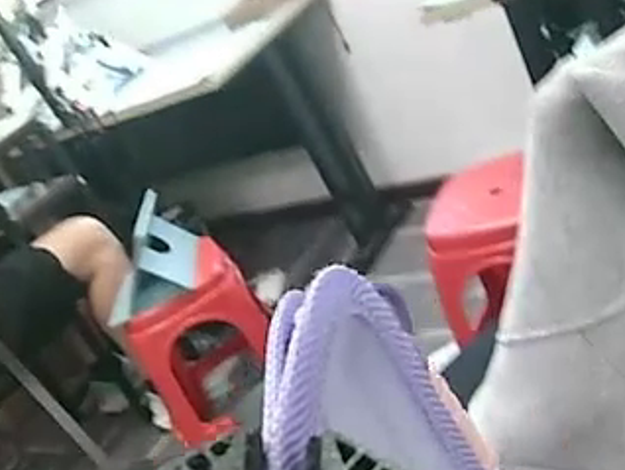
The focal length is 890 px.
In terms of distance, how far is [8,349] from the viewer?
1.913 meters

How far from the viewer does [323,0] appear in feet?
8.602

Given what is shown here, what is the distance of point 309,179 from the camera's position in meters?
2.927

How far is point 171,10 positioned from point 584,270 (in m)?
2.551

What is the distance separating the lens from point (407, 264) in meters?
2.450

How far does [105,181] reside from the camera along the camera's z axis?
2.589m

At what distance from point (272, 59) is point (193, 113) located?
0.374m

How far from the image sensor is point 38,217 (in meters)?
2.236

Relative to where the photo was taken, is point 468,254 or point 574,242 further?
point 468,254

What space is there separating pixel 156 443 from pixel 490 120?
1.304 meters

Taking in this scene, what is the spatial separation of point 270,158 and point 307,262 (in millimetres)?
429

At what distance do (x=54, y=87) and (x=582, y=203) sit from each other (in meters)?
2.324

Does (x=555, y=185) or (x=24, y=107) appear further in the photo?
(x=24, y=107)

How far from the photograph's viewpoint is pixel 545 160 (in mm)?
422

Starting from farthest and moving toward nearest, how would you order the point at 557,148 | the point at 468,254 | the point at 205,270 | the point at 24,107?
1. the point at 24,107
2. the point at 205,270
3. the point at 468,254
4. the point at 557,148

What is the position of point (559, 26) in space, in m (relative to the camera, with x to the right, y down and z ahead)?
(0.339, -0.286, 1.241)

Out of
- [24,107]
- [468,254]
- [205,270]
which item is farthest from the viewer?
[24,107]

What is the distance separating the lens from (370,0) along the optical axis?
2.553 metres

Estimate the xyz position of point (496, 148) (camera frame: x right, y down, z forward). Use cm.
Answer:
(54.3, -25.4, 263.7)

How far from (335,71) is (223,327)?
102.3 centimetres

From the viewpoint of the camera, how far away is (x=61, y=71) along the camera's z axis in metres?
2.608

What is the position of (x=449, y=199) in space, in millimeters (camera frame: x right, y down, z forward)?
(250, -65, 1632)

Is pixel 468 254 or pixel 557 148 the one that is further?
pixel 468 254
